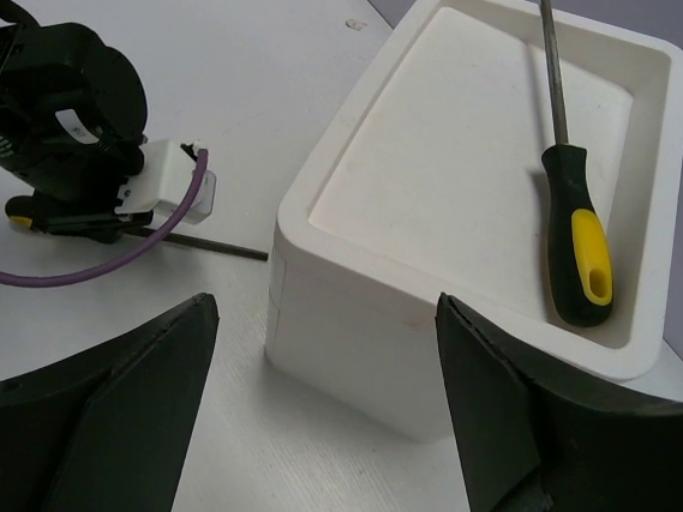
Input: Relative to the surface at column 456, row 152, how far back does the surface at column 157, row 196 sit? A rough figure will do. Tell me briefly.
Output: It's 48 mm deeper.
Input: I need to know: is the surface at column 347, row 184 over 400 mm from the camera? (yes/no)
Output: No
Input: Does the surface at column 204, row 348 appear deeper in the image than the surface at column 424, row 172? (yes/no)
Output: No
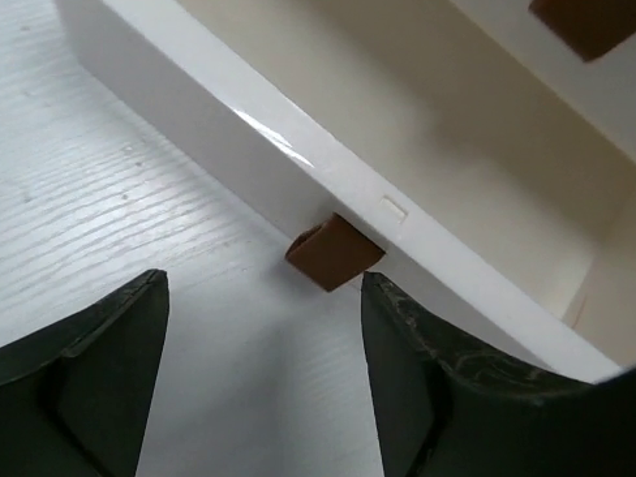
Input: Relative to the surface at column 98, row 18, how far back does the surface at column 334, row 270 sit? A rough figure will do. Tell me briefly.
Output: It's 32 mm deeper.
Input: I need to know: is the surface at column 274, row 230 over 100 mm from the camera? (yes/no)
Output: Yes
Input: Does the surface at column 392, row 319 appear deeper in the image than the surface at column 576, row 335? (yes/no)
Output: No
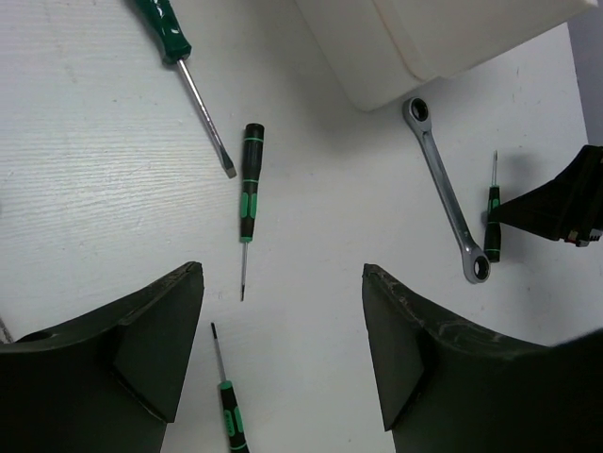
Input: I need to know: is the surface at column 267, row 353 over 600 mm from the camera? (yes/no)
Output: No
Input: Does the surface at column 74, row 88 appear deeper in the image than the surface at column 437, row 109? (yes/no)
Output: No
